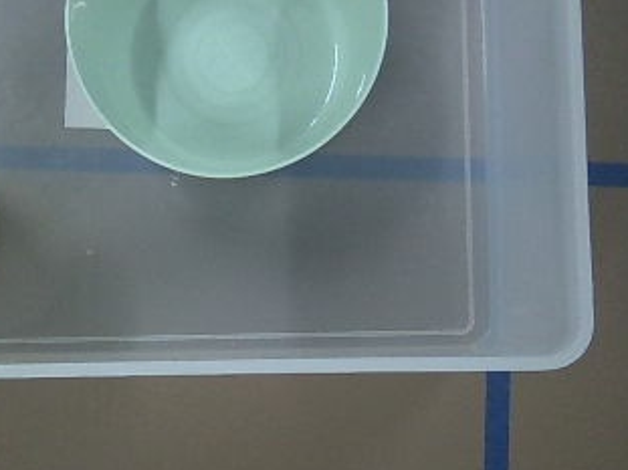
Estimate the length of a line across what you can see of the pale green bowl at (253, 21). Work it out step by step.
Real size ≈ 12.0 cm
Opposite edges: (67, 21), (386, 21)
Size in pixels = 386 − 67 = 319 px
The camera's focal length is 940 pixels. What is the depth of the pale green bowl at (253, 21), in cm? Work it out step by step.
Distance from the camera = focal length × real size / size in pixels = 940 × 12.0 / 319 = 35.4 cm
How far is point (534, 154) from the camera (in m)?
0.33
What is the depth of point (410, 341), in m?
0.38
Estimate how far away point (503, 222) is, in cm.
36.5
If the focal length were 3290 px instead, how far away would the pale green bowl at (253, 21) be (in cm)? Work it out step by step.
Distance from the camera = focal length × real size / size in pixels = 3290 × 12.0 / 319 = 123.8 cm
